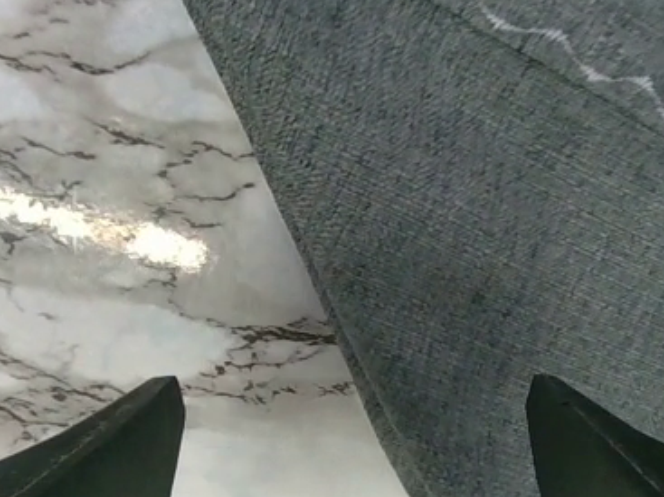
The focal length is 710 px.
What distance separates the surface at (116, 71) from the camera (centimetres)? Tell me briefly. 16.8 cm.
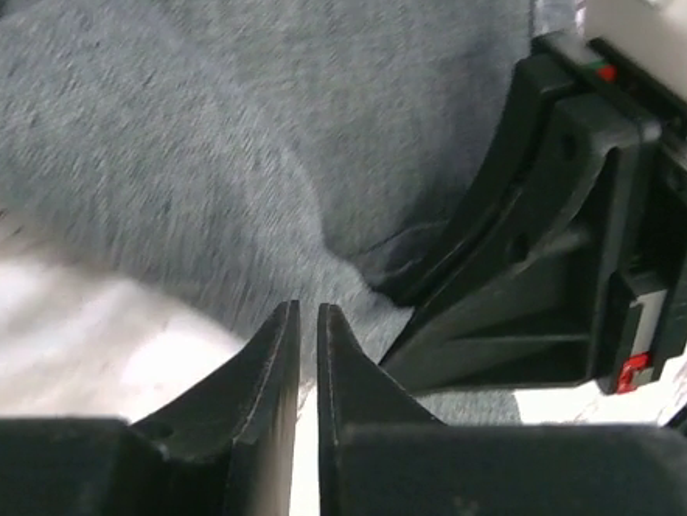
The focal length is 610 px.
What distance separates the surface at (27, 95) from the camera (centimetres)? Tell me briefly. 13.4 cm.
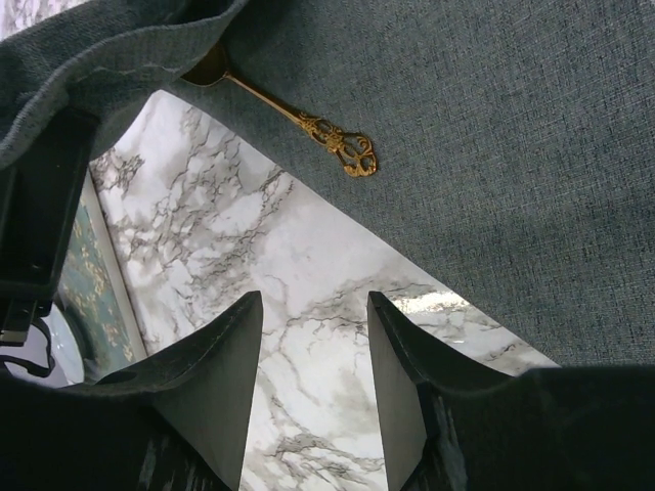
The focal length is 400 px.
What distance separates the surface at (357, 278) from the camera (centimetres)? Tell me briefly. 27.0 cm.
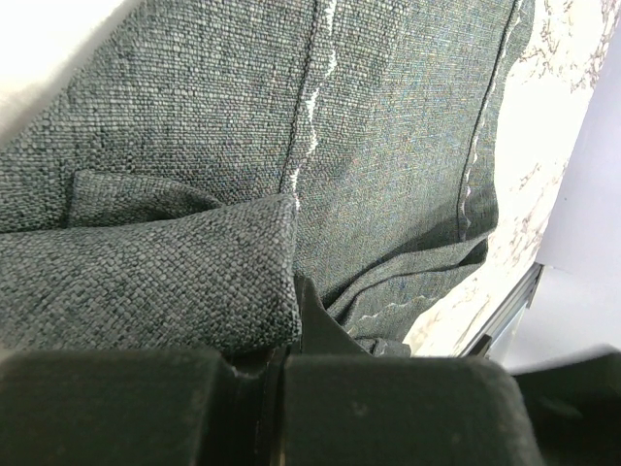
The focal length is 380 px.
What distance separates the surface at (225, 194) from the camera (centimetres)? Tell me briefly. 11.6 cm.
